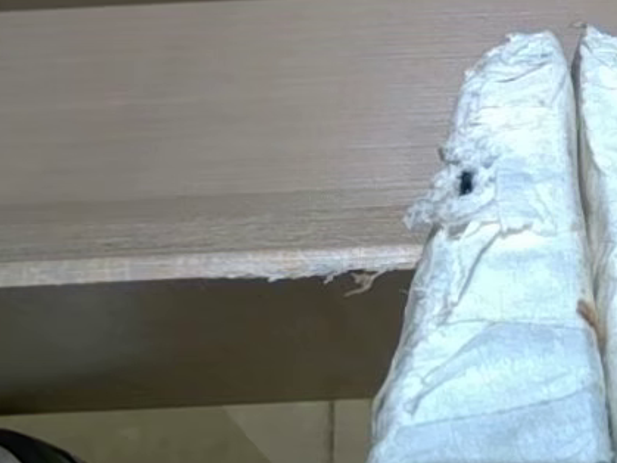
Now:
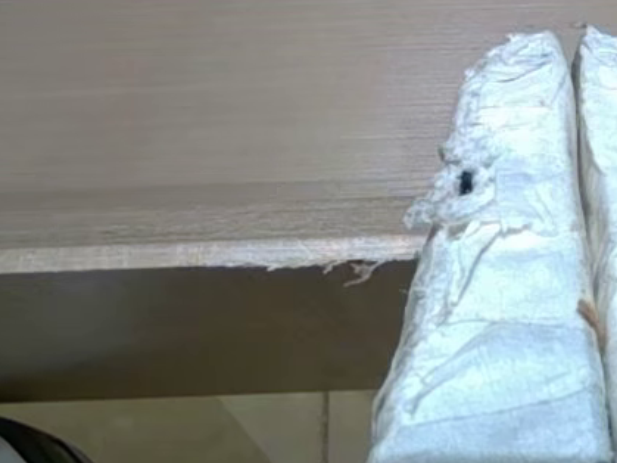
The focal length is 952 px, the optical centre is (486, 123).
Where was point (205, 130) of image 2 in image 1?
[207, 141]
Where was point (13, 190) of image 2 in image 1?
[17, 203]
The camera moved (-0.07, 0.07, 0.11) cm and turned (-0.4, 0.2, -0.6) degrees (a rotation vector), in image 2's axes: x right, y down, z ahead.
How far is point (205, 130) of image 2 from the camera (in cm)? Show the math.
In image 1: (207, 141)
Lens distortion: small
Corrected for the turn = (207, 141) rotated by (0.4, -0.2, 0.6) degrees = (203, 131)
Shift in x = 203 − 205 = -2 px, too small to triangulate
Depth by eye ≈ 44.2 cm
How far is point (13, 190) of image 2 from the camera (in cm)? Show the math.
In image 1: (17, 203)
Lens distortion: small
Corrected for the turn = (17, 203) rotated by (0.4, -0.2, 0.6) degrees = (12, 192)
Shift in y = 192 − 190 = 2 px, too small to triangulate
Depth by eye ≈ 43.3 cm
